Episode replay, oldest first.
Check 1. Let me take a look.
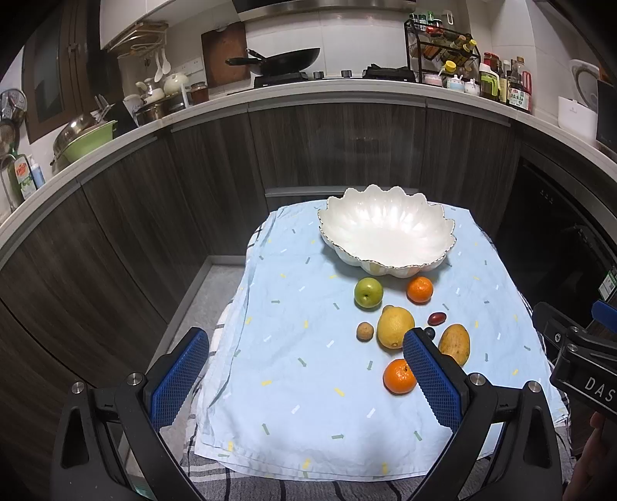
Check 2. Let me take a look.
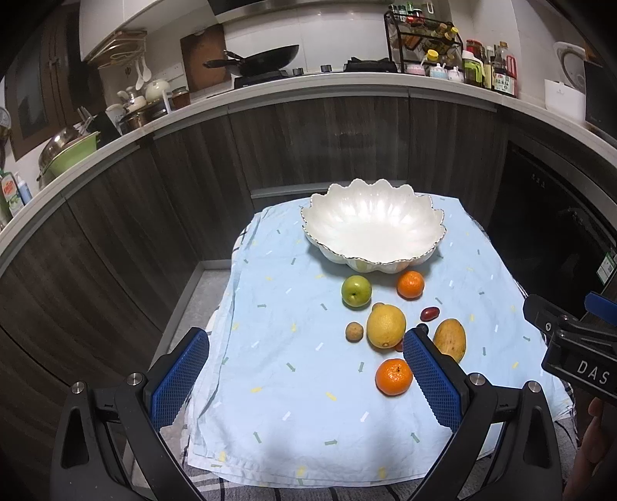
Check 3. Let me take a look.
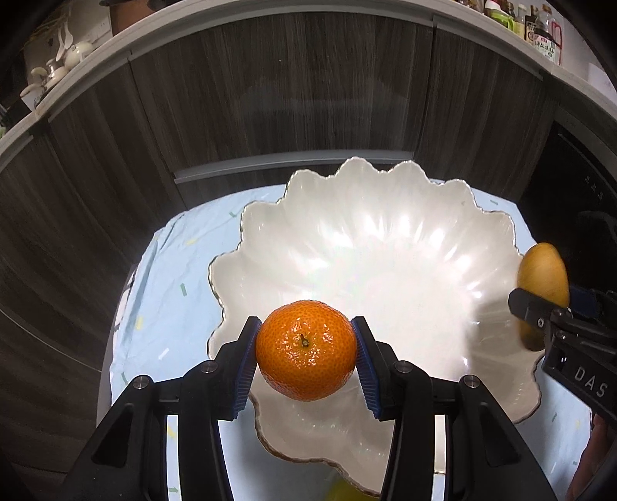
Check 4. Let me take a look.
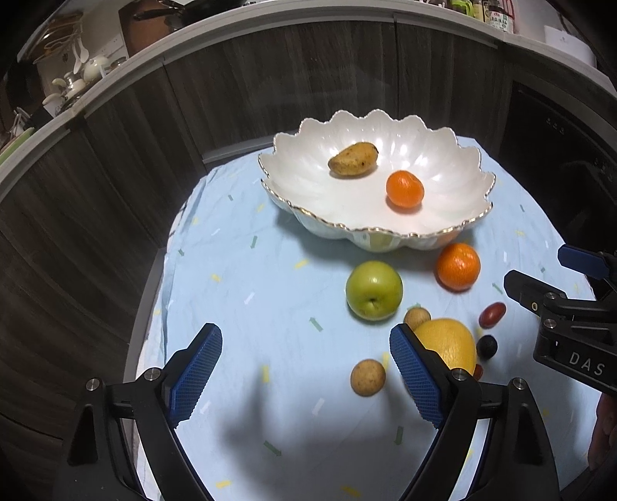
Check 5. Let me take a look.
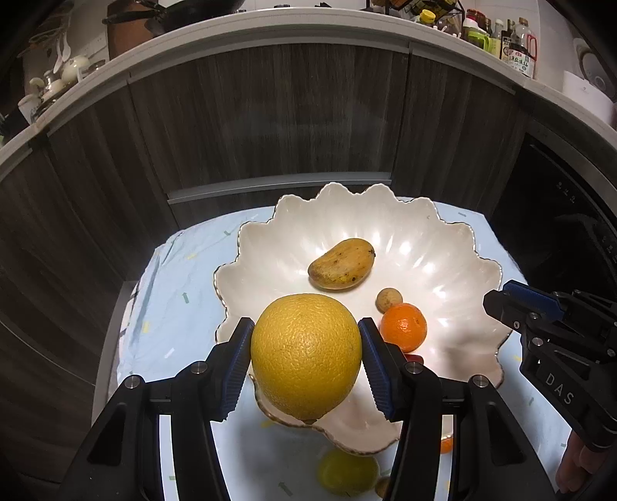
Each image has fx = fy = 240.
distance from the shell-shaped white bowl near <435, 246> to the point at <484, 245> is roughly 13 centimeters
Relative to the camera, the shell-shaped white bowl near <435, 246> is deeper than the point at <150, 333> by 4 centimeters.
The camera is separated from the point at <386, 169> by 53 centimeters.
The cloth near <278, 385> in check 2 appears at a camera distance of 28 centimeters.
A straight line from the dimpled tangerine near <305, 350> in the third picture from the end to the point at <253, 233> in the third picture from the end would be 13 centimeters long.
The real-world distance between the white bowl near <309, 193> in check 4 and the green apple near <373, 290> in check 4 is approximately 17 centimeters.
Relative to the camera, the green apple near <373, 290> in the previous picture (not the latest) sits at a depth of 17 centimeters.
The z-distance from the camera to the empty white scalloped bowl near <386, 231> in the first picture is 51 centimeters.
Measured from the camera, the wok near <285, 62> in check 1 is 68 centimeters away.
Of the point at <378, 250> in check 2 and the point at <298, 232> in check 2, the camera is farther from the point at <298, 232> in check 2.
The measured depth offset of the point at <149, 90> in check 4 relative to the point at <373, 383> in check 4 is 26 centimeters.
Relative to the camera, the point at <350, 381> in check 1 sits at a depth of 28 centimeters.
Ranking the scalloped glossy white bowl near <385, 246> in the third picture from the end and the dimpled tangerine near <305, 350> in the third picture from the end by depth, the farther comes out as the scalloped glossy white bowl.
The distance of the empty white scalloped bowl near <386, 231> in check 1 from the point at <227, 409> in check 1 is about 46 centimeters.
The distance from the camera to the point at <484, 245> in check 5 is 29 centimeters.
